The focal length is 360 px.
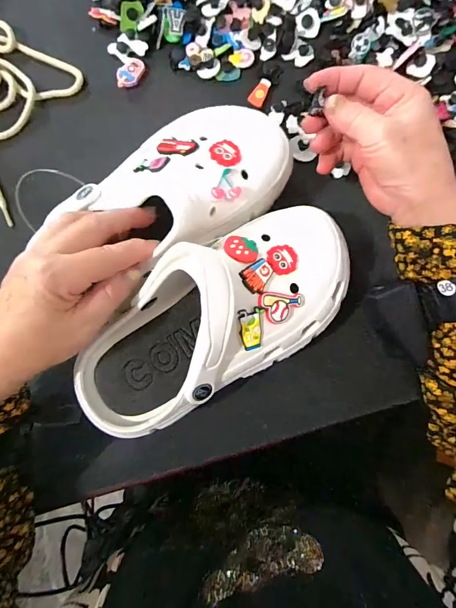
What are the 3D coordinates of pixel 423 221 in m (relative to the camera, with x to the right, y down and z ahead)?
(0.145, -0.061, 0.267)

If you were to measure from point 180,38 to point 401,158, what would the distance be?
0.900ft

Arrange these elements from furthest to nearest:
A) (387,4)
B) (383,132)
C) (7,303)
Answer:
(387,4), (383,132), (7,303)

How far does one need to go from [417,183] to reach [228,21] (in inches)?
10.90

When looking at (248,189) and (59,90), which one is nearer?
(248,189)

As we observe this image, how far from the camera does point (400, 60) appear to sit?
1.200 ft

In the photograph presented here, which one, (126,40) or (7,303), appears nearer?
(7,303)

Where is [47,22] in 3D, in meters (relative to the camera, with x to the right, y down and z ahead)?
(-0.195, -0.304, 0.390)

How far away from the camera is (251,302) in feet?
0.837

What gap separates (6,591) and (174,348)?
0.237 meters

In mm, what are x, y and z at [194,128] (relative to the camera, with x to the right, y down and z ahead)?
(-27, -141, 289)

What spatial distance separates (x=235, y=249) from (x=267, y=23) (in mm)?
290

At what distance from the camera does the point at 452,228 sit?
25.6 centimetres

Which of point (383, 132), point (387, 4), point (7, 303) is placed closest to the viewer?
point (7, 303)

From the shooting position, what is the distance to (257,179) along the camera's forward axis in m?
0.278

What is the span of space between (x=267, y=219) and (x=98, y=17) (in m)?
0.300

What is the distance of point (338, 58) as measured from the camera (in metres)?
0.380

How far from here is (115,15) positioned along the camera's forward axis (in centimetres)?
37.8

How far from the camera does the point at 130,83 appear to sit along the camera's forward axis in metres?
0.373

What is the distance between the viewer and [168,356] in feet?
0.933

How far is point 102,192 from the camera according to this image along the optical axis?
0.279m

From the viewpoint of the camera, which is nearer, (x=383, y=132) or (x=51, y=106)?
(x=383, y=132)

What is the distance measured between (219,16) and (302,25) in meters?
0.088
